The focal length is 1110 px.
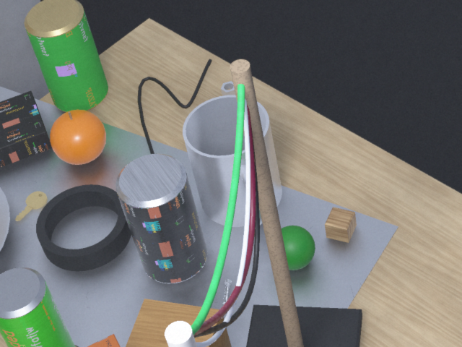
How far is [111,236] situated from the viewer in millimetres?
1106

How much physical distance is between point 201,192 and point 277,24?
1667 mm

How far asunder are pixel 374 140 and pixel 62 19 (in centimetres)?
132.2

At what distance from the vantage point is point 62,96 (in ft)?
4.10

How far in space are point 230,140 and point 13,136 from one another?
0.822ft

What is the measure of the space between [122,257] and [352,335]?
0.26 m

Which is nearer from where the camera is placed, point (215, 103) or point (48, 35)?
point (215, 103)

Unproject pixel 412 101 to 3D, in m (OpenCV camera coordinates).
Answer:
(0.404, -0.160, 2.478)

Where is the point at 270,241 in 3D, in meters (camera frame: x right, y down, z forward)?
(0.030, 0.052, 0.851)

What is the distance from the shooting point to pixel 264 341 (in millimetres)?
1005

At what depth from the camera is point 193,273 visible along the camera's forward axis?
108.0cm

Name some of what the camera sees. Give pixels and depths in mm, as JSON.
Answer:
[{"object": "ball", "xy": [298, 246], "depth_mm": 1043}]

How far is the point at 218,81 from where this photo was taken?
127.3 centimetres

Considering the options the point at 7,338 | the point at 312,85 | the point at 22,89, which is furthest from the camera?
the point at 312,85

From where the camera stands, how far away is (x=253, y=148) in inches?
30.16

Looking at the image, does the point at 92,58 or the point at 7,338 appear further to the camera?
the point at 92,58

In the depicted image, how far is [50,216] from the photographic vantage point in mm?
1145

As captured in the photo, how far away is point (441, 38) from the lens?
260.1cm
